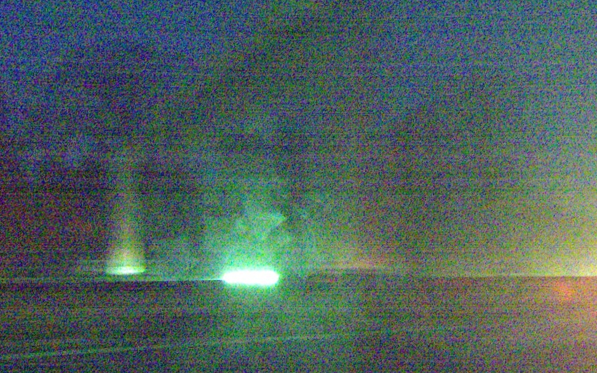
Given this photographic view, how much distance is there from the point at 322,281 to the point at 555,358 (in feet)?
16.6

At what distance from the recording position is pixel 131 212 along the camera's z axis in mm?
38749

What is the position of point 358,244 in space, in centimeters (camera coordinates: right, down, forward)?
(131, 122, 1314)

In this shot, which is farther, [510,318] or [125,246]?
[125,246]

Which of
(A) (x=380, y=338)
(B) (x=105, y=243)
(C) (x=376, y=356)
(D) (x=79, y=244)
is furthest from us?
(D) (x=79, y=244)

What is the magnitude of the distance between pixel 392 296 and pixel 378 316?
63 cm

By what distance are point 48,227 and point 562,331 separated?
38.8m

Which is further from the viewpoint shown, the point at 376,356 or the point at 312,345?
the point at 312,345

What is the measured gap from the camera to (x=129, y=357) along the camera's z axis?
769cm

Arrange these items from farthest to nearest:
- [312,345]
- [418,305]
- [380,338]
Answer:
[418,305], [380,338], [312,345]

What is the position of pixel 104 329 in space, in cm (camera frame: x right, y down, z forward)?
(-296, 211, 939)

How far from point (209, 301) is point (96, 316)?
179 cm

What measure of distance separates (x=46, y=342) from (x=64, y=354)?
1.96 ft

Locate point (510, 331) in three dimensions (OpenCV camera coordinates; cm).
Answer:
(354, 232, 970)

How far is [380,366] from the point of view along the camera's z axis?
7.26 m

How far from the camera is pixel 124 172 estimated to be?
38770 millimetres

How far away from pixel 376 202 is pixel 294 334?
4.41 metres

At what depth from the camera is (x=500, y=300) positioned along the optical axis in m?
13.0

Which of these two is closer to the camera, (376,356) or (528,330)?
(376,356)

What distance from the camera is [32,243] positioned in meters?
40.5

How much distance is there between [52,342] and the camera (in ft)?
29.1

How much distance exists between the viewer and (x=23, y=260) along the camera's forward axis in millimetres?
41106

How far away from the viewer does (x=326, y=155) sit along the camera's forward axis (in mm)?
13178
